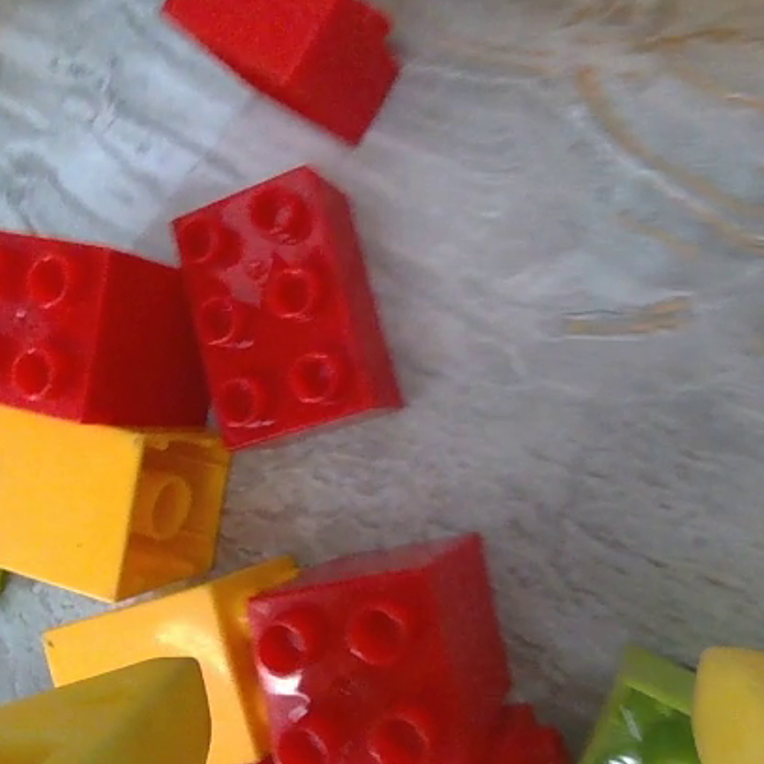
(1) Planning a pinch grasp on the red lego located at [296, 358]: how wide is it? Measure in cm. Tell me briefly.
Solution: About 3.4 centimetres.
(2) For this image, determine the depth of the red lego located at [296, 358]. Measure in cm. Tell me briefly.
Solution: Roughly 13.6 centimetres.
